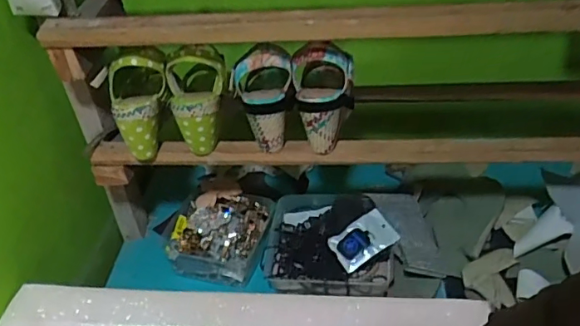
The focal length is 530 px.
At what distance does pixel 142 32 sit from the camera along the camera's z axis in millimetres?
646

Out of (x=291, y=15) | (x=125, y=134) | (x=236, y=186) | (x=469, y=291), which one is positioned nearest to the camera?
(x=291, y=15)

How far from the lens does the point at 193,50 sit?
2.263ft

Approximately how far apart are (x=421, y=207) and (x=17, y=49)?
662 mm

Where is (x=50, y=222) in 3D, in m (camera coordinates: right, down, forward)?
(-0.388, 0.096, 0.864)

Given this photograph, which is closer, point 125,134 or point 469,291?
point 125,134

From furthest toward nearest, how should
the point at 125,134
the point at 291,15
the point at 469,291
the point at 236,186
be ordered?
1. the point at 236,186
2. the point at 469,291
3. the point at 125,134
4. the point at 291,15

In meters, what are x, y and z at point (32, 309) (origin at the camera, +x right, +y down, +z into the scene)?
(-0.326, 0.186, 0.677)

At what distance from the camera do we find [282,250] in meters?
0.850

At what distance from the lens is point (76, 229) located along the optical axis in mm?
913

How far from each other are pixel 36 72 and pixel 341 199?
0.518 meters

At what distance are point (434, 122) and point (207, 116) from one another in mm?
463

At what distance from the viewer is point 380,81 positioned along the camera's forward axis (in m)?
0.856

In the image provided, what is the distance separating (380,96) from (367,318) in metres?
0.374

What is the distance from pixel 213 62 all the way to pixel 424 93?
364mm

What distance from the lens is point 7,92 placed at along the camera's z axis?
0.744 metres

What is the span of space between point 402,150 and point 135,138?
36.4 centimetres

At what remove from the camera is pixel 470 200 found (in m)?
0.904

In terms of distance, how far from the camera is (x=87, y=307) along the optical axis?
679 millimetres

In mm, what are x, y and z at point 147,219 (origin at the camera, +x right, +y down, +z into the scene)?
(-274, 108, 1026)

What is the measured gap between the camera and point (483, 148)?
710 millimetres

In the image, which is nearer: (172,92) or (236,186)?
(172,92)

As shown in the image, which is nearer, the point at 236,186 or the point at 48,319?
the point at 48,319
